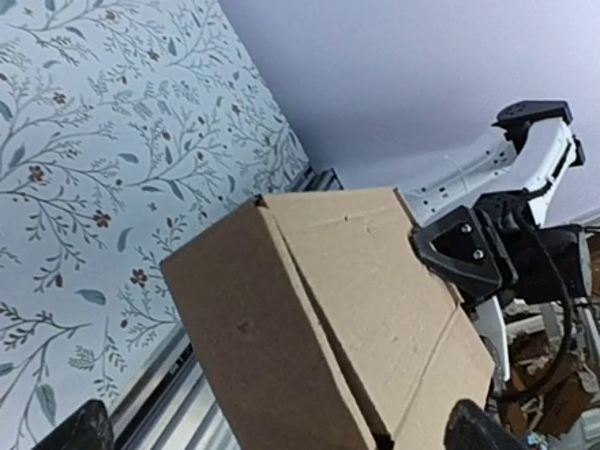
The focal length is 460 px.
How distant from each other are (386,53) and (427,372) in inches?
26.53

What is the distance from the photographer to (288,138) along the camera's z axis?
30.94 inches

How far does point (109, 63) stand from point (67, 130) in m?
0.117

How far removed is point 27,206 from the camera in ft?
1.071

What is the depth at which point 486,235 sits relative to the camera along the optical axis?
32.4 centimetres

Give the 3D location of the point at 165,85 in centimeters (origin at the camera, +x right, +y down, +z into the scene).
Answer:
(-16.5, -17.1, 53.7)

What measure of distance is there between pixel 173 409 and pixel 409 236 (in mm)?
263

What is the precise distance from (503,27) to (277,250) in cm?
71.7

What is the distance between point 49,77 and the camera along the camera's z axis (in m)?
0.379

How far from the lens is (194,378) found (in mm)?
421

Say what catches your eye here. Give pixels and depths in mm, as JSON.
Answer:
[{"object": "box", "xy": [296, 349], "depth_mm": 141}]

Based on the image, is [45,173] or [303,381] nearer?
[303,381]

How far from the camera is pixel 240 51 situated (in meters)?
0.745

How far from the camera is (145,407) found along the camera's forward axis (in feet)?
1.186

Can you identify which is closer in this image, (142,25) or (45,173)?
(45,173)

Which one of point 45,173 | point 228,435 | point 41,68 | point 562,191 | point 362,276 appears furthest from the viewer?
point 562,191

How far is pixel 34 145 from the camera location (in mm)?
347

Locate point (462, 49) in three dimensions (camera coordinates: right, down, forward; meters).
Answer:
(0.278, -0.291, 0.713)
